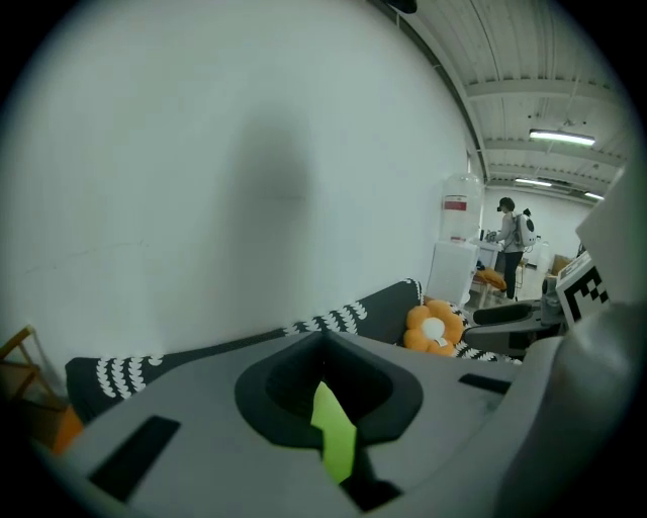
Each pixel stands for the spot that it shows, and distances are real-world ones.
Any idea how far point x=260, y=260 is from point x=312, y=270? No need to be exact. 6 in
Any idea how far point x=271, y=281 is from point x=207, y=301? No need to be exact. 7 in
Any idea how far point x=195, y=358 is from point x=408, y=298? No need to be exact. 35 in
